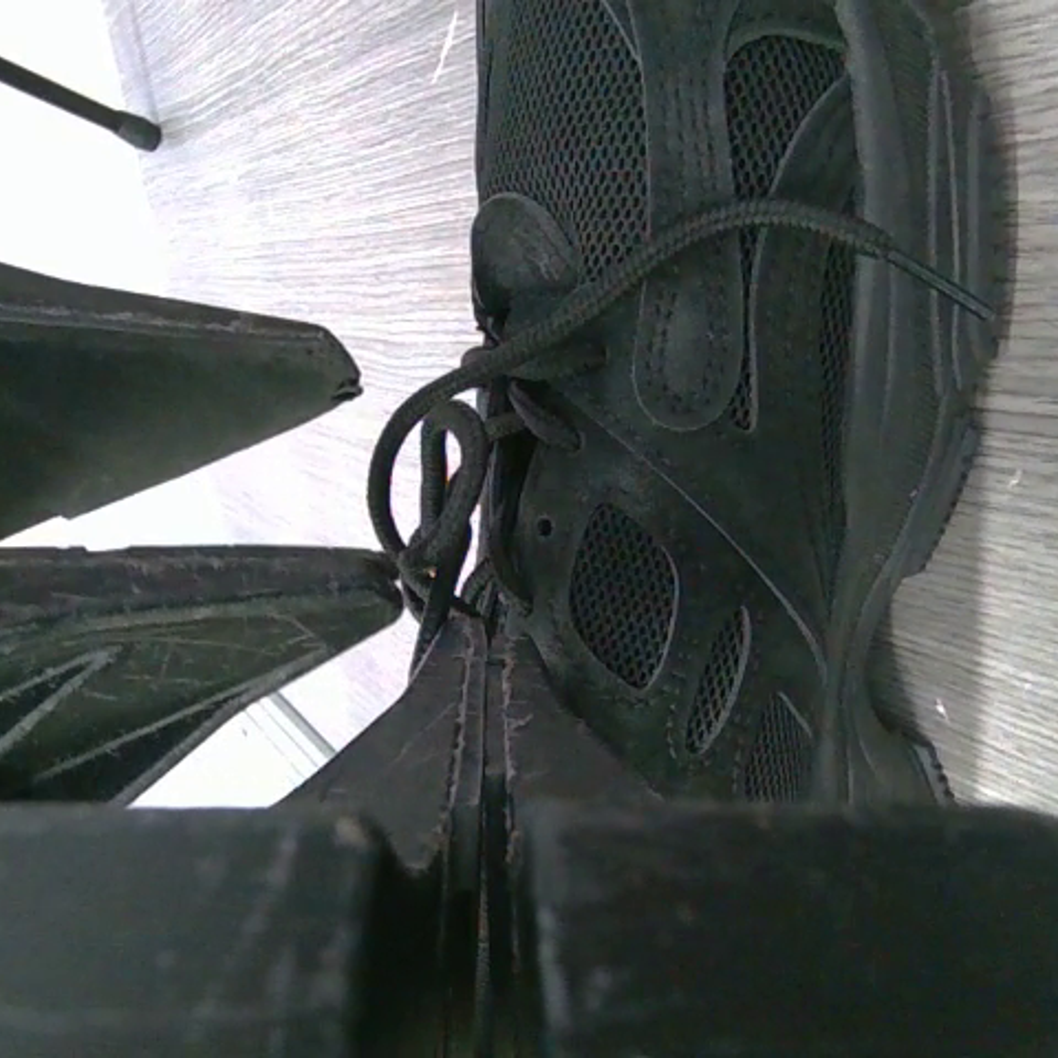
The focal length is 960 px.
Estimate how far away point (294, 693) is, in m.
0.683
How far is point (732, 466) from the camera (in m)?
0.152
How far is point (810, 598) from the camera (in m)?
0.163
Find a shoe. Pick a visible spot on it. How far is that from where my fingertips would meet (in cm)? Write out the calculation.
Where the fingertips would meet: pixel (488, 640), depth ≈ 14.9 cm
Shoe: pixel (732, 232), depth ≈ 14.4 cm
Forward = object depth - fingertip depth = 14.4 - 14.9 = -0.5 cm
Right of the fingertips ≈ 3.7 cm
Down from the fingertips ≈ -6.2 cm
Distance = √(forward² + right² + down²) = √((-0.5)² + 3.7² + (-6.2)²) = 7.2 cm
